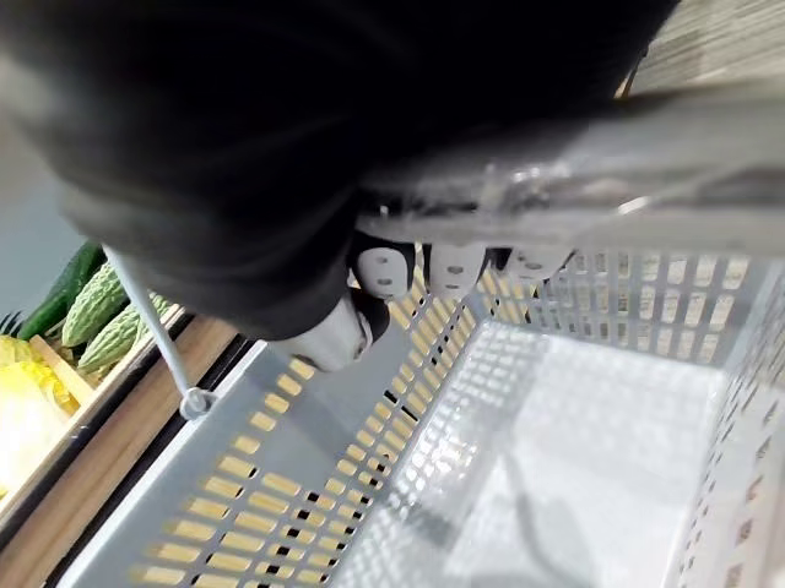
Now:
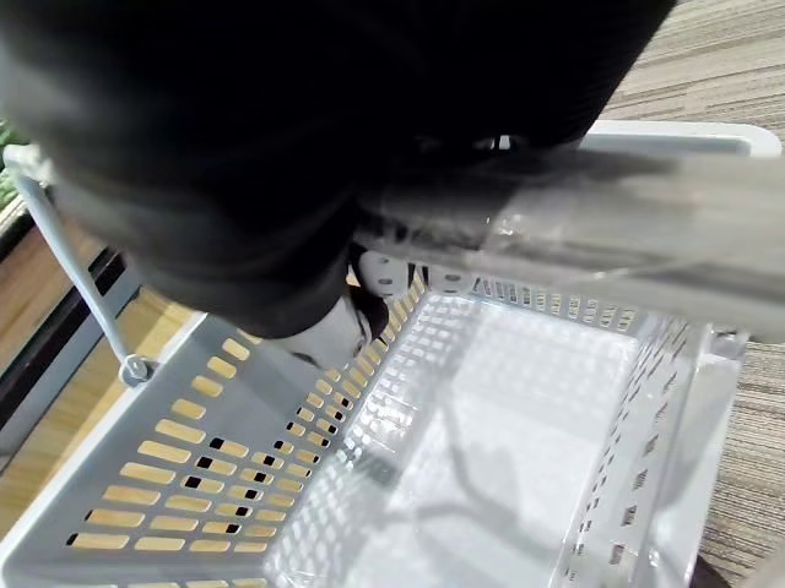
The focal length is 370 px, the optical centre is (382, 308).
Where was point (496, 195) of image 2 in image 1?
on the gripper
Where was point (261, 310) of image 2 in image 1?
on the gripper
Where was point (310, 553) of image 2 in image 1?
out of view
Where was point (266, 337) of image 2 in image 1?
on the gripper
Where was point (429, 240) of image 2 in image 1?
on the gripper
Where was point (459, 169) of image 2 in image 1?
on the gripper
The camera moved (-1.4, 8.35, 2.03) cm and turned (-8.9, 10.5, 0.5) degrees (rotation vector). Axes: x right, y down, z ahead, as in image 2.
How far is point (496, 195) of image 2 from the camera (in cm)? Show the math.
In image 1: it moves with the camera, so can't triangulate
Estimated depth ≈ 6.3 cm
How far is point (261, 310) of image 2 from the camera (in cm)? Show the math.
In image 1: it moves with the camera, so can't triangulate
Estimated depth ≈ 7.5 cm
